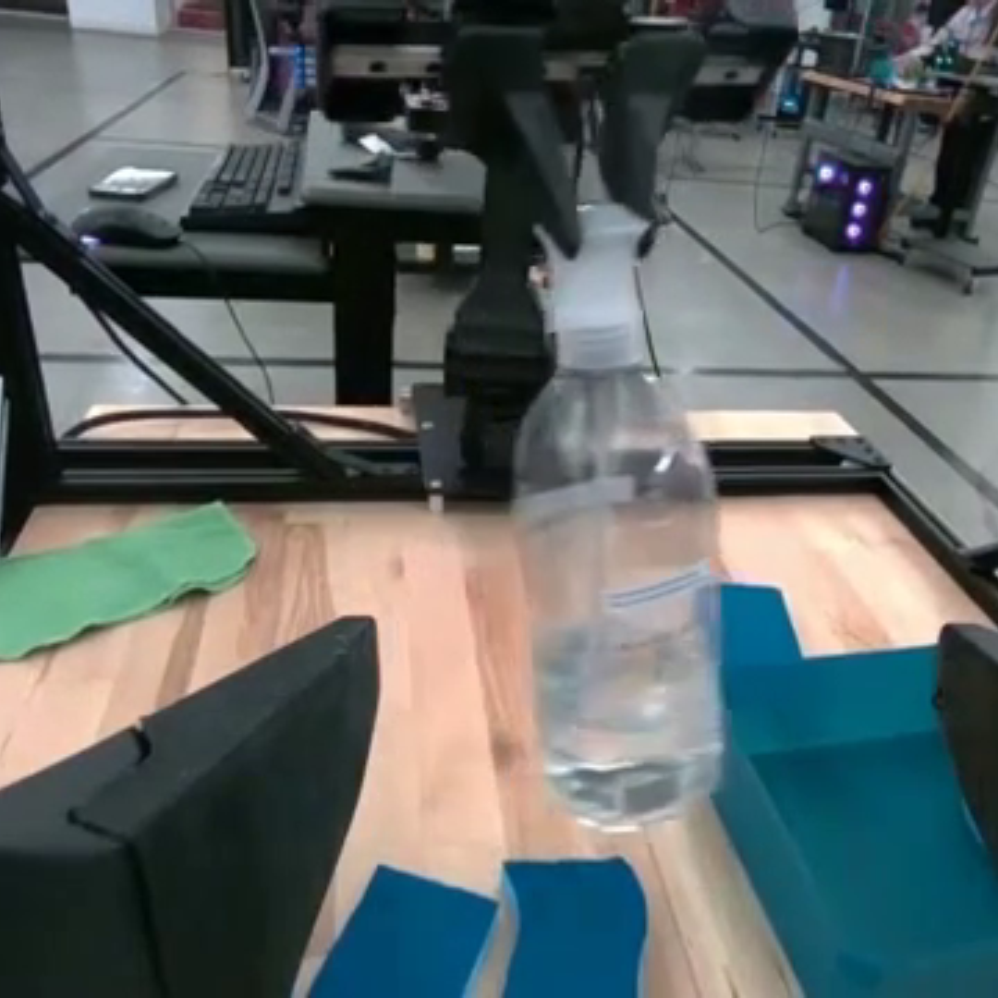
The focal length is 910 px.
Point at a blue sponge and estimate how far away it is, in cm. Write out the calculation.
Position in the image: (572, 896)
Edges: (519, 927), (647, 927)
Apparent size = 647 − 519 = 128 px
True size ≈ 6.1 cm
Depth = focal length × true size / apparent size = 910 × 6.1 / 128 = 43.4 cm
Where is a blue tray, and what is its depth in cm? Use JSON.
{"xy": [888, 905], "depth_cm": 46.8}
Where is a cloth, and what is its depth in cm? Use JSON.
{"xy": [12, 605], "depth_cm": 59.7}
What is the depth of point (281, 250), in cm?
116.1
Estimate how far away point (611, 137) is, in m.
0.337
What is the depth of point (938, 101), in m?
4.705
